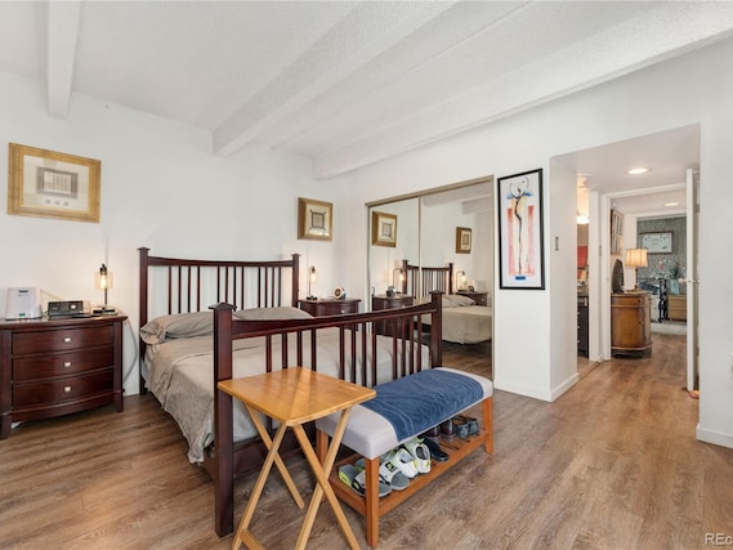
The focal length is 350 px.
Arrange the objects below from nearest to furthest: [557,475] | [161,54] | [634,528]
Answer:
[634,528] → [557,475] → [161,54]

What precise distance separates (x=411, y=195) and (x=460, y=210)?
60 centimetres

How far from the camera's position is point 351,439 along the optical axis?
4.85 ft

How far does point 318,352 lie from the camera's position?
2.35 meters

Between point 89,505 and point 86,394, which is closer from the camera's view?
point 89,505

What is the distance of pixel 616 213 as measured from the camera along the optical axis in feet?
15.3

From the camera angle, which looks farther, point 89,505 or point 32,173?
point 32,173

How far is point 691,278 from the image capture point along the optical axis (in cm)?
292

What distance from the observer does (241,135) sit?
10.7 feet

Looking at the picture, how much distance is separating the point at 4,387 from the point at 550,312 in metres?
4.11

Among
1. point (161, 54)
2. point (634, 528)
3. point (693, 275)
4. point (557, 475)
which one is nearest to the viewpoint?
point (634, 528)

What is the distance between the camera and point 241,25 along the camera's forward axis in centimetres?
215

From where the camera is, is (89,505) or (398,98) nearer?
(89,505)

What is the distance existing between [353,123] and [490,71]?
142 cm

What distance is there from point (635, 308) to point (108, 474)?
18.0 ft

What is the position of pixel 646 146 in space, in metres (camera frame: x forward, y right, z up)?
(2.66, 2.21, 1.02)

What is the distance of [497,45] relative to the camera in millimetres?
2250

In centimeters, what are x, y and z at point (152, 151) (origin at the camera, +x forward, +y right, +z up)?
(342, -206, 120)

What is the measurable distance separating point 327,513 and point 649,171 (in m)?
4.06

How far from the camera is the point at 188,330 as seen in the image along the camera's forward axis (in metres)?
2.96

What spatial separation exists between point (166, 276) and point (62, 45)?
196 centimetres

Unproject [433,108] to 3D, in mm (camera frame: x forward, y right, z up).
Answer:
(3141, 619, 1516)

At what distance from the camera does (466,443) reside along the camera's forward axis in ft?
6.59
